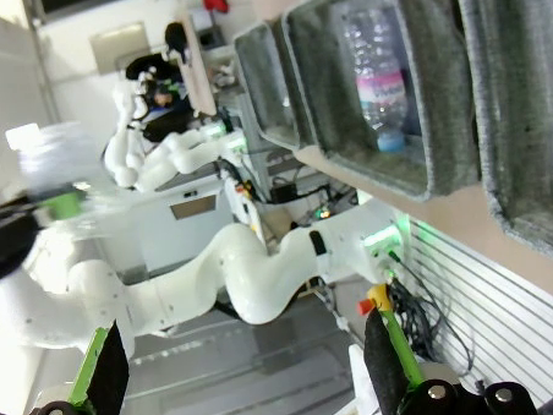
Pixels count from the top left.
point (x=299, y=353) z-depth: 13.9 ft.
line length point (x=492, y=18) to point (x=456, y=342): 2.4 ft.
point (x=75, y=21) compared to point (x=518, y=222), nearer: Point (x=518, y=222).
